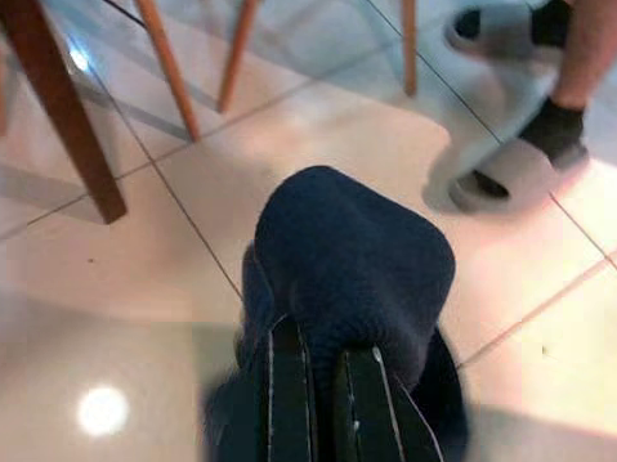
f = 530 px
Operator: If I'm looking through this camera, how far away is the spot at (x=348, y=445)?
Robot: I'd estimate 71 mm.
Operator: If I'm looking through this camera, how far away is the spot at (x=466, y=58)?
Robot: I'd estimate 1153 mm.
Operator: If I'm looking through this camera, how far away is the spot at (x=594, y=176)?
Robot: I'd estimate 1050 mm.
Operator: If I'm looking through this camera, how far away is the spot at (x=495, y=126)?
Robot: I'd estimate 1073 mm.
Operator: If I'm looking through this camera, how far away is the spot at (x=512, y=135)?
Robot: I'd estimate 1076 mm.
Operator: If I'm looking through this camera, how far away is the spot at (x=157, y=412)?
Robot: I'd estimate 781 mm.
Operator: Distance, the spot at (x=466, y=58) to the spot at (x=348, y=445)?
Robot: Around 1198 mm.
